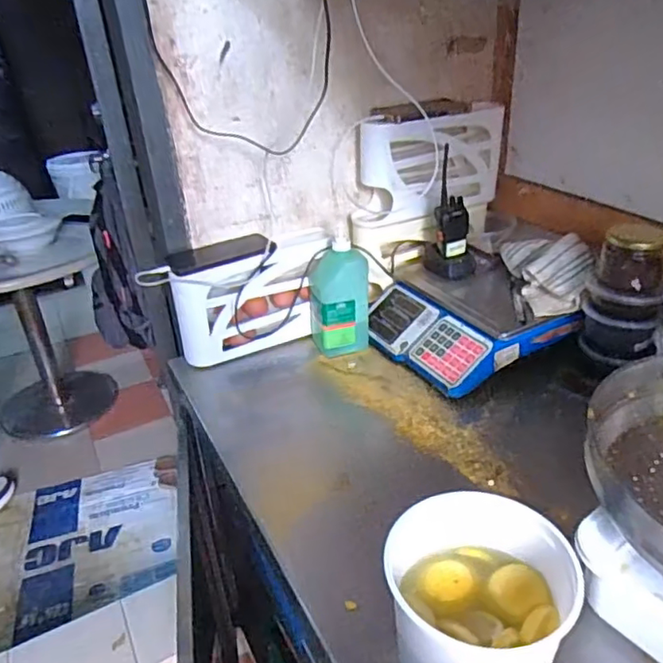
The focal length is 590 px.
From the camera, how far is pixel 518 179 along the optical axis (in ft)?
3.663

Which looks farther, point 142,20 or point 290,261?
point 290,261

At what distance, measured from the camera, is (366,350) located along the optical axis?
1008mm

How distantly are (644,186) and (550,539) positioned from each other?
0.616 metres

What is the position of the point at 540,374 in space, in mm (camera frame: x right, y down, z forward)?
(329, 67, 917)

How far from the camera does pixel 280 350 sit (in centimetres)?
107.2

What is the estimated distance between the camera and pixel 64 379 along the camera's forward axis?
2316 mm

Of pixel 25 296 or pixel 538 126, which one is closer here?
pixel 538 126

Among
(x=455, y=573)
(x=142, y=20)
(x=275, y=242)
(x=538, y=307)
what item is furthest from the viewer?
(x=275, y=242)

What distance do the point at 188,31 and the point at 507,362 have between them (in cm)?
66.3

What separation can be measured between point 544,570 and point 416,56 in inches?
32.64

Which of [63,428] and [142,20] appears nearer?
[142,20]

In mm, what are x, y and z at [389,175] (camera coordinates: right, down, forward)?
(97, -263, 989)

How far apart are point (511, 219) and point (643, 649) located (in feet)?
2.416

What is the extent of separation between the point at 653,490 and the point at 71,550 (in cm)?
165.1

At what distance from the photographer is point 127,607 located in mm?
1377

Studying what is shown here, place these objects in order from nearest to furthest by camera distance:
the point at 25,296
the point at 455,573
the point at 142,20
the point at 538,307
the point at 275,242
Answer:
the point at 455,573, the point at 142,20, the point at 538,307, the point at 275,242, the point at 25,296

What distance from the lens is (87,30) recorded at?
0.886m

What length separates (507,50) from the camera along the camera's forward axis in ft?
3.459

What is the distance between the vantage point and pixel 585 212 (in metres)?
1.012

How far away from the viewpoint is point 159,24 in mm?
807

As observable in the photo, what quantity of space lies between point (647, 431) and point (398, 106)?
0.643m

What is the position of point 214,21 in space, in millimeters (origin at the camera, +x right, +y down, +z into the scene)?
(-165, -438, 840)
